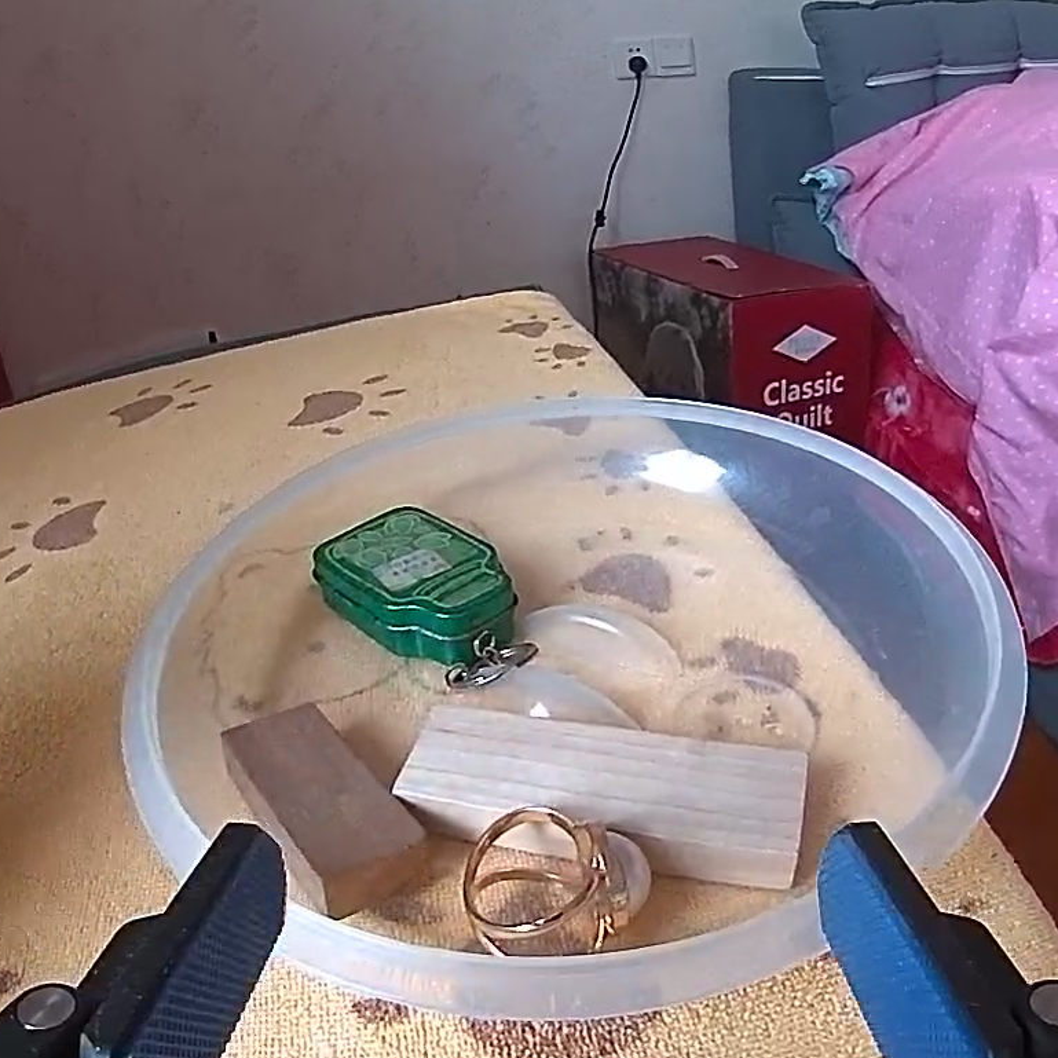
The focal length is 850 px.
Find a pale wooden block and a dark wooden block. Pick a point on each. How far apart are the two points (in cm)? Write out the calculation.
Pale wooden block: pixel (608, 787), depth ~ 18.1 cm
Dark wooden block: pixel (319, 801), depth ~ 18.2 cm
Offset in the image plane ~ 6.4 cm
Depth offset = 18.2 - 18.1 = 0.1 cm
Straight-line distance = sqrt(offset in the image plane**2 + depth offset**2) = sqrt(6.4**2 + 0.1**2) = 6.4 cm
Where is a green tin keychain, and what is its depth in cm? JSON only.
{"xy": [416, 581], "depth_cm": 24.1}
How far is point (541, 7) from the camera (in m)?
1.336
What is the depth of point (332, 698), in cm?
23.5
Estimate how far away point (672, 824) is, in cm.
17.2
